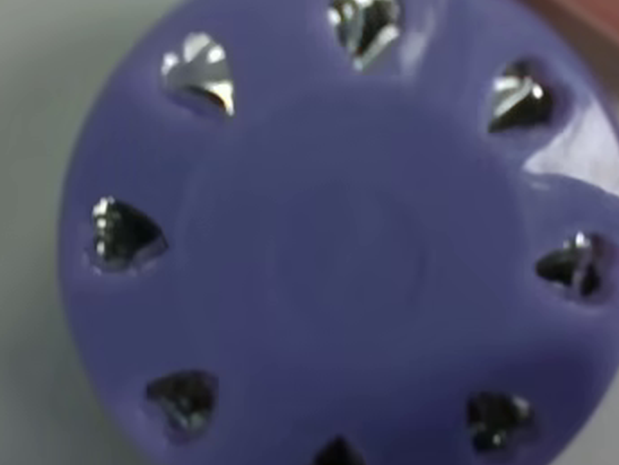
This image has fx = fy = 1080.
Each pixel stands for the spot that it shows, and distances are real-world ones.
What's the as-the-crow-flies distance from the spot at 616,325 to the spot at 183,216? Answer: 5.4 centimetres
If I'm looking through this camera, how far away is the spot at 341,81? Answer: 13.1 centimetres
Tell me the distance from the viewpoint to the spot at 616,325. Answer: 13.4 centimetres
